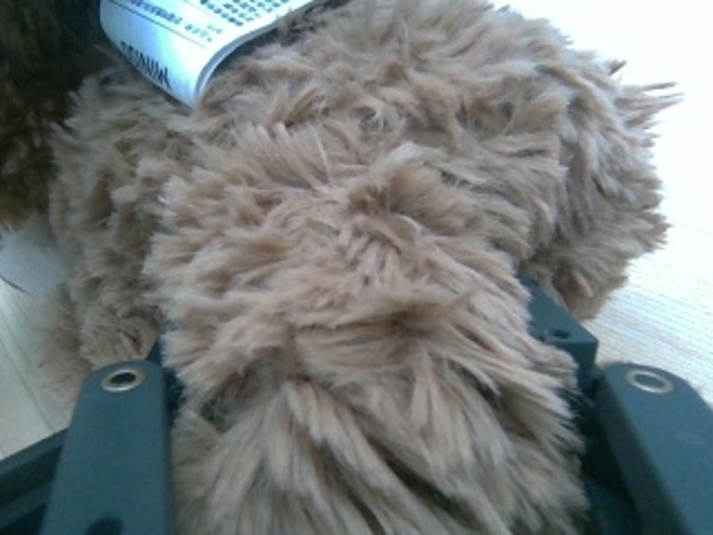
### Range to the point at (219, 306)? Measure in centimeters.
7.0 cm

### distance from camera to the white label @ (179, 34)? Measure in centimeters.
9.5 cm

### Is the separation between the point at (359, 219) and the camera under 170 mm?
yes

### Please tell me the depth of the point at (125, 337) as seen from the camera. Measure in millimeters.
104 mm

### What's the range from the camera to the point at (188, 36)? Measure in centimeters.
9.4 cm

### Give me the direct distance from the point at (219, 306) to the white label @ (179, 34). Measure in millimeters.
61 mm

